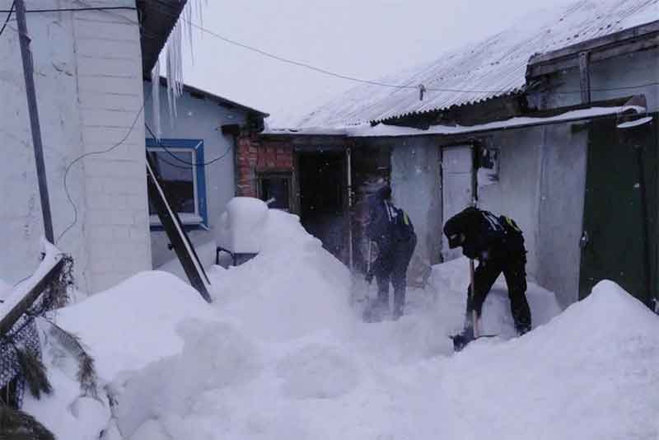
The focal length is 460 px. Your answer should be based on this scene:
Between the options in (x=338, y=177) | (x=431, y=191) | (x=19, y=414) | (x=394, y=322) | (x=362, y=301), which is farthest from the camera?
(x=338, y=177)

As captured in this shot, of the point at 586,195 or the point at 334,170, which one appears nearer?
the point at 586,195

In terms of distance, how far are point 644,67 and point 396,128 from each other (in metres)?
4.18

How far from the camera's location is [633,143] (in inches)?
173

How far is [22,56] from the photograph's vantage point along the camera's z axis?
11.3 feet

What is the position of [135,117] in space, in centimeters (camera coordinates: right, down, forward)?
(-211, -111, 499)

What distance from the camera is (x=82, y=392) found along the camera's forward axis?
6.43 feet

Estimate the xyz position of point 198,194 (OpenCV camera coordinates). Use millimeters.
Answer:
(-2225, -428, 7828)

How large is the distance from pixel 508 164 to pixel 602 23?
2057mm

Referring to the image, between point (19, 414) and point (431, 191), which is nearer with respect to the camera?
point (19, 414)

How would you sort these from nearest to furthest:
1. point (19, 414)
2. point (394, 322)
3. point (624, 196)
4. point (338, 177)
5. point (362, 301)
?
point (19, 414)
point (624, 196)
point (394, 322)
point (362, 301)
point (338, 177)

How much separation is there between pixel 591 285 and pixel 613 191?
1.02 meters

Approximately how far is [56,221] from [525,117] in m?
5.25

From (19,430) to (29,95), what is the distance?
276 centimetres

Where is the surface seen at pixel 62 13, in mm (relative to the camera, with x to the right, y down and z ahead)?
(-2675, -2065, 4598)

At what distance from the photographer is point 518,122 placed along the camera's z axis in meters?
5.50

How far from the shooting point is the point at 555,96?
17.7ft

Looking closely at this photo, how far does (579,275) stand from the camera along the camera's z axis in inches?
201

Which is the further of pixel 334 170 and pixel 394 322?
pixel 334 170

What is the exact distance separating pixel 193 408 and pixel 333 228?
7293 mm

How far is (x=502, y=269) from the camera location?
483 cm

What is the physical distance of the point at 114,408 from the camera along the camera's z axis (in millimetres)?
2184

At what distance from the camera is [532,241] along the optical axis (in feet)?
19.5
